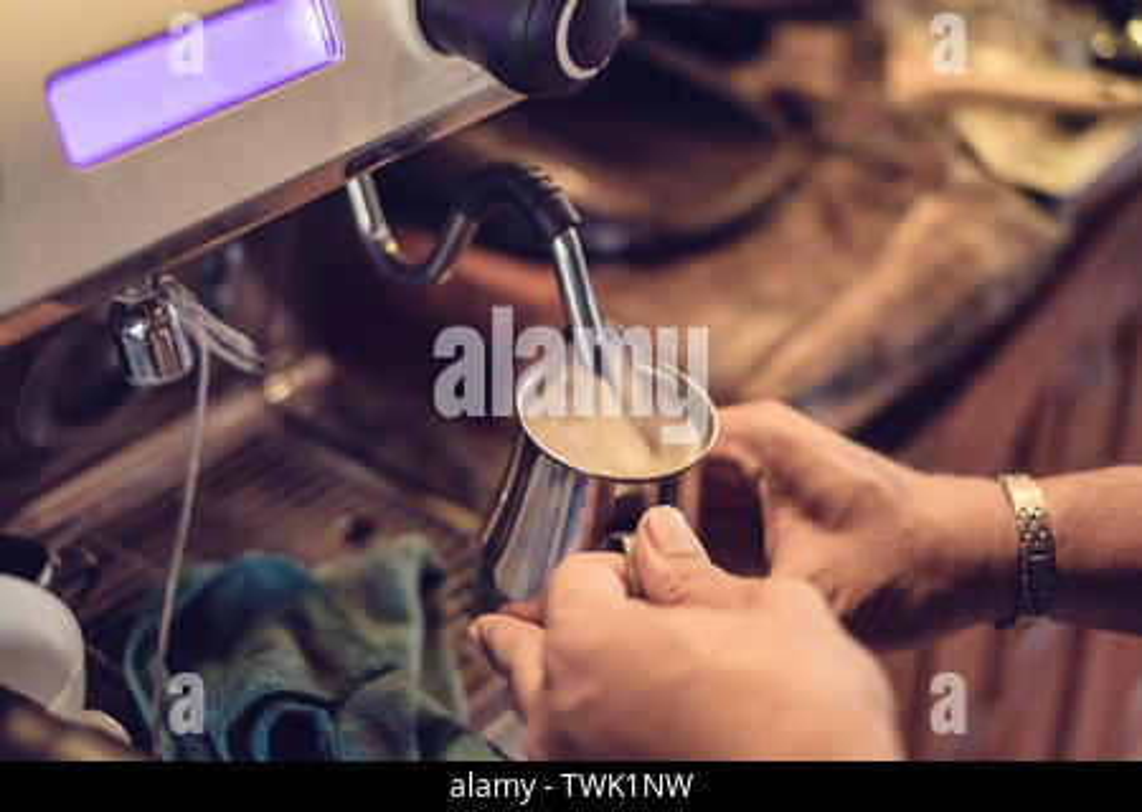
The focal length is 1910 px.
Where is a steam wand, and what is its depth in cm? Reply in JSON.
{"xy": [468, 227], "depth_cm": 78.7}
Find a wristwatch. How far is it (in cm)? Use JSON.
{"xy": [1031, 549], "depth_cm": 90.7}
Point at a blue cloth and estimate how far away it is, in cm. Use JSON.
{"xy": [313, 661], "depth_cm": 83.9}
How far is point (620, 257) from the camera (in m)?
1.202
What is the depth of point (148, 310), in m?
0.736
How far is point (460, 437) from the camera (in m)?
1.108
